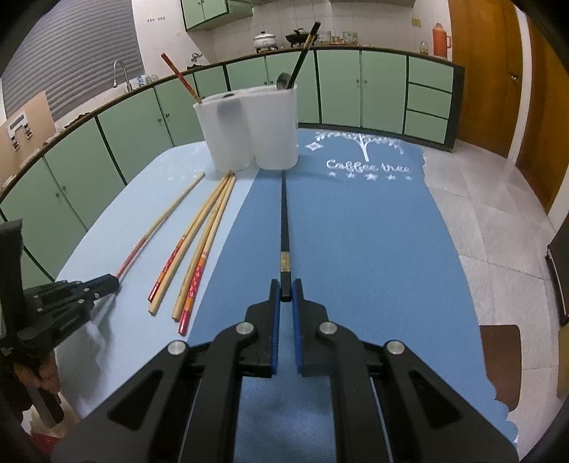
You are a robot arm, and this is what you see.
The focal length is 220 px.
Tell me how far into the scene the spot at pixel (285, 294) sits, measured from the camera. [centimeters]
Around 11.7 cm.
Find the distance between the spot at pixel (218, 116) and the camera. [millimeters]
270 mm from the camera.
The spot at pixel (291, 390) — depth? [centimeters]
Roughly 12.2 cm from the viewpoint.
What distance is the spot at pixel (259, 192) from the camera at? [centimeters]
Depth: 28.8 cm.
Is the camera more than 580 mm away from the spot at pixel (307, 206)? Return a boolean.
False
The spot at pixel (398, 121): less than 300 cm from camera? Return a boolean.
True
